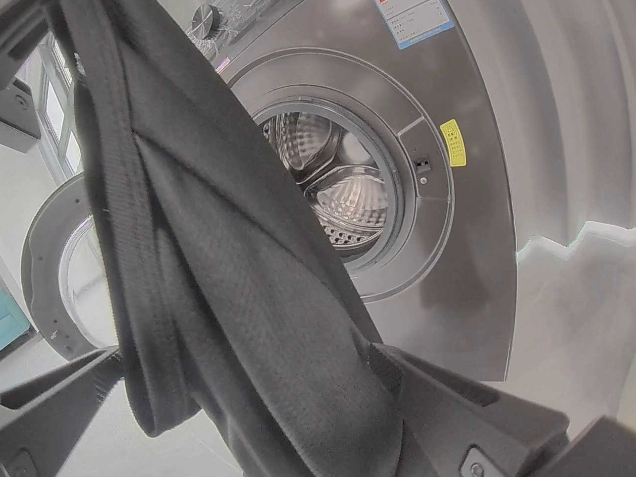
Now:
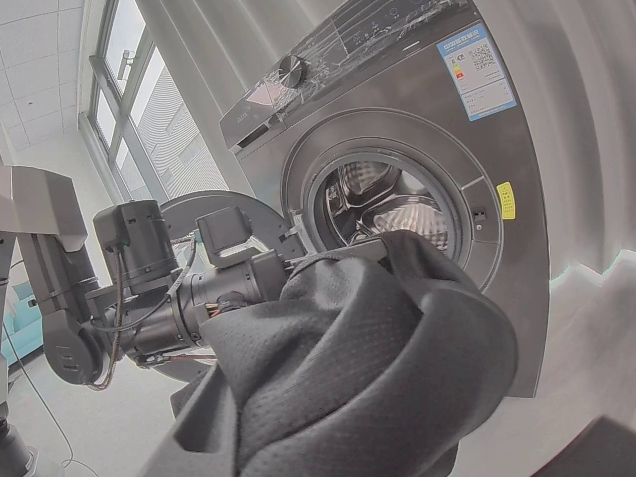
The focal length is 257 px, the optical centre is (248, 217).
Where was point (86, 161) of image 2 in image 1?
[38, 161]
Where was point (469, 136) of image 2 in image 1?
[401, 69]
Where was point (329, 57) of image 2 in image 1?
[241, 0]
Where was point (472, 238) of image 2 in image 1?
[416, 196]
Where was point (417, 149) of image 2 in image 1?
[343, 93]
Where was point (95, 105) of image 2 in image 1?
[44, 97]
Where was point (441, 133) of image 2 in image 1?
[368, 69]
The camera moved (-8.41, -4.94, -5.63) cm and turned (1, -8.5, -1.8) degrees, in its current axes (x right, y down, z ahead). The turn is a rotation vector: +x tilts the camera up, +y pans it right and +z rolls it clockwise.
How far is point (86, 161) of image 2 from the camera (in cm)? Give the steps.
In image 1: (38, 161)
Lens distortion: too large to triangulate
Depth by eye ≈ 368.0 cm
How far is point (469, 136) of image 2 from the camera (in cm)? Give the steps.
In image 1: (401, 69)
Lens distortion: too large to triangulate
Depth by eye ≈ 27.0 cm
